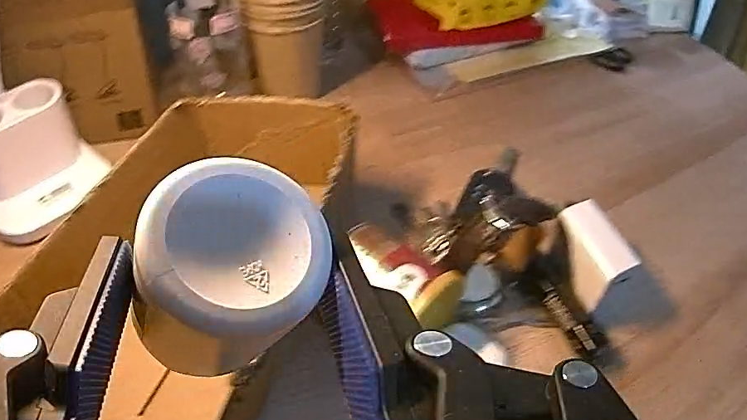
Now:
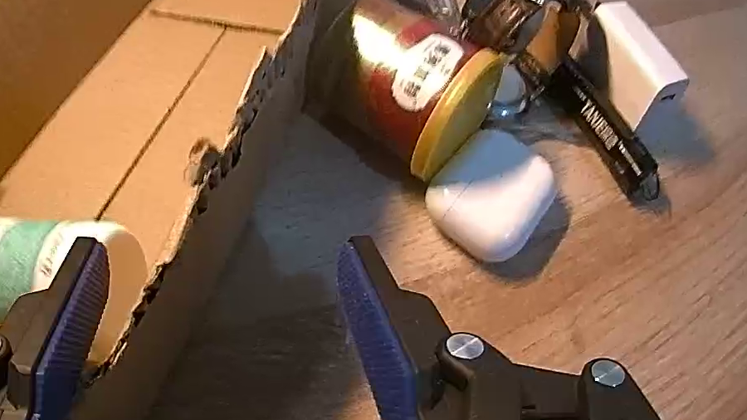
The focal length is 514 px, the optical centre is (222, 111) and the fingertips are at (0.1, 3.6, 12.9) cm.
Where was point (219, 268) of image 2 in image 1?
out of view
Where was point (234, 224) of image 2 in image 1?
[257, 410]
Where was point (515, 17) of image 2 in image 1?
[489, 232]
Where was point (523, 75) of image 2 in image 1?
[499, 272]
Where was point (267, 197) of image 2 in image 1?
[283, 385]
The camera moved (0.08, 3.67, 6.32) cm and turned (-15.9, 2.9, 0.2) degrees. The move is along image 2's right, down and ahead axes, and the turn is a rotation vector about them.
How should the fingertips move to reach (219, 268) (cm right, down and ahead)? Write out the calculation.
In image 1: out of view, so can't triangulate
Estimated depth ≈ 17.2 cm
Right of the camera = (x - centre x) * depth / focal length = (219 - 222) * 17.2 / 514 = -0.1 cm
Down from the camera = (y - centre y) * depth / focal length = (268 - 111) * 17.2 / 514 = 5.3 cm
Offset = (right, down, depth) - fingertips = (-0.1, 5.3, 17.2) - (0.1, 3.6, 12.9) = (-0.2, 1.7, 4.3) cm
Between the fingers? no
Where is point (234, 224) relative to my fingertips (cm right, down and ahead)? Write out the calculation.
In image 1: (257, 410)
Lens distortion: too large to triangulate
Estimated depth ≈ 17.0 cm
Right of the camera = (x - centre x) * depth / focal length = (234 - 222) * 17.0 / 514 = 0.4 cm
Down from the camera = (y - centre y) * depth / focal length = (224 - 111) * 17.0 / 514 = 3.7 cm
Offset = (right, down, depth) - fingertips = (0.4, 3.7, 17.0) - (0.1, 3.6, 12.9) = (0.3, 0.1, 4.1) cm
Between the fingers? no
